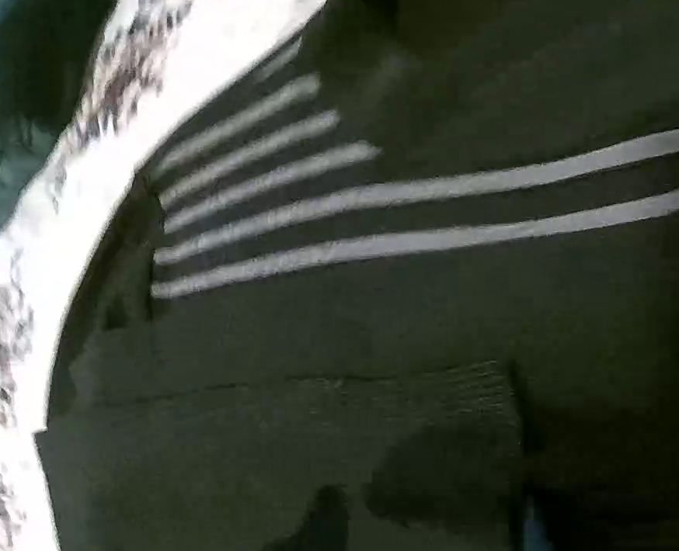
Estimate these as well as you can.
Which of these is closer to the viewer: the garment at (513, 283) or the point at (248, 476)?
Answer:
garment at (513, 283)
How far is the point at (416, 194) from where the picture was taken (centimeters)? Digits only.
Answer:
12.5
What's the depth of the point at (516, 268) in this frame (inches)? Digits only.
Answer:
4.2
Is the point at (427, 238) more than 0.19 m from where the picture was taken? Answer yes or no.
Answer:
no
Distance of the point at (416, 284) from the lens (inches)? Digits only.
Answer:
4.8
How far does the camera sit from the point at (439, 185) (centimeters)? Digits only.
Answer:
12.2
